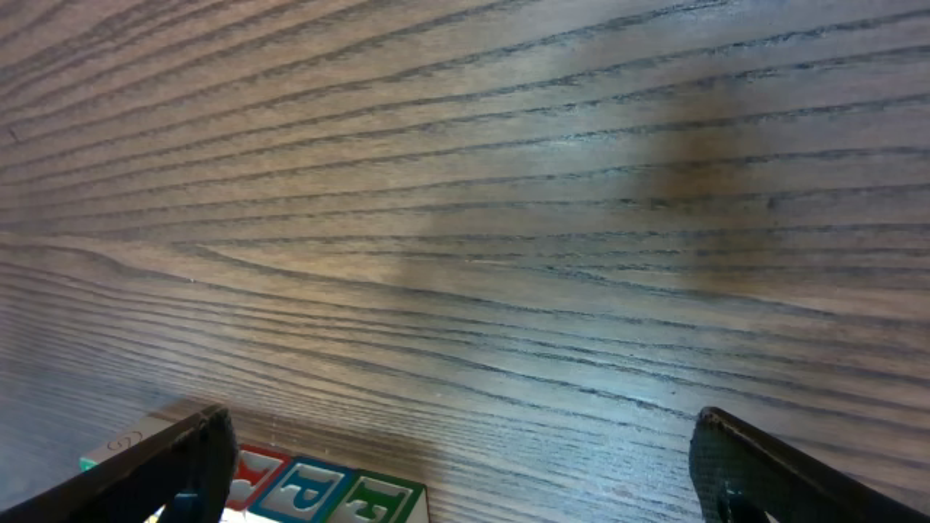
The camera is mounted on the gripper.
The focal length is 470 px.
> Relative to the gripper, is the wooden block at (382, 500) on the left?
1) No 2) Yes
2)
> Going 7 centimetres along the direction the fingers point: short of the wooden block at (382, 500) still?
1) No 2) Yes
1)
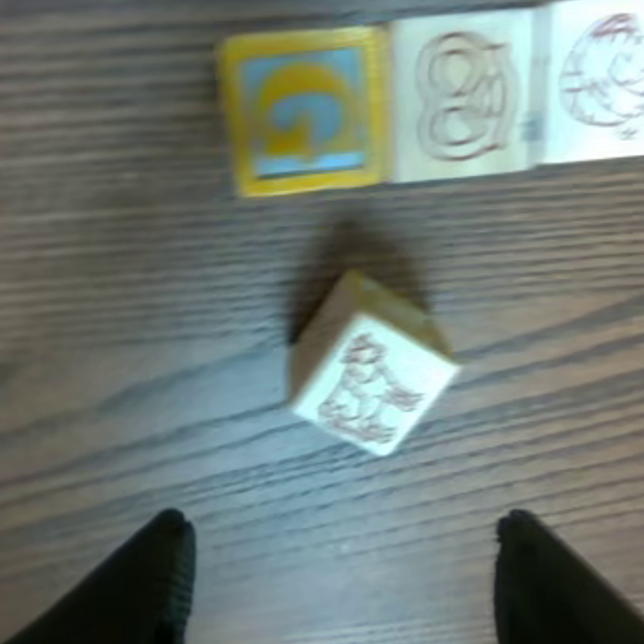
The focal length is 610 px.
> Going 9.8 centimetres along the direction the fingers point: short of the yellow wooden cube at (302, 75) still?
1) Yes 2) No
2)
